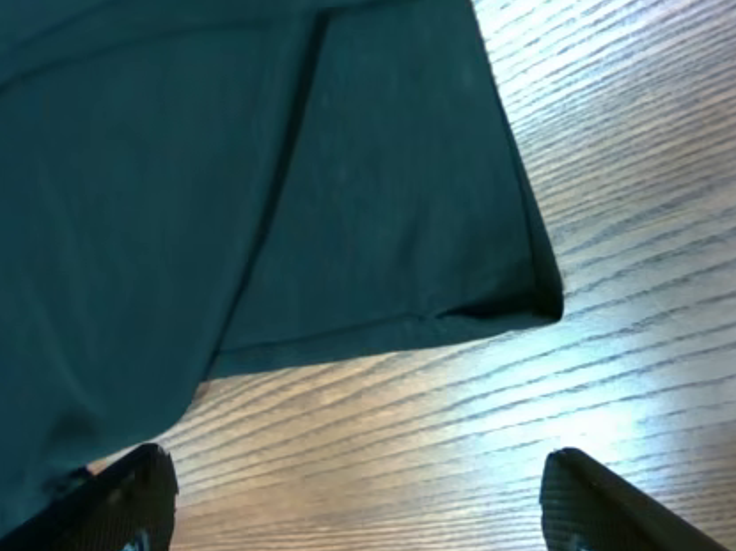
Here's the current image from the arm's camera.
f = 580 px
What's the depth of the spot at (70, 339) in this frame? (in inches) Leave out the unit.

13

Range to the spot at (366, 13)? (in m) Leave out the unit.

0.21

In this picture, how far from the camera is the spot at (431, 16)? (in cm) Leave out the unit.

20

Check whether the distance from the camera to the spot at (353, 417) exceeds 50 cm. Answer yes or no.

No.

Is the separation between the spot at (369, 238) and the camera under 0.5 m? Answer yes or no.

Yes.

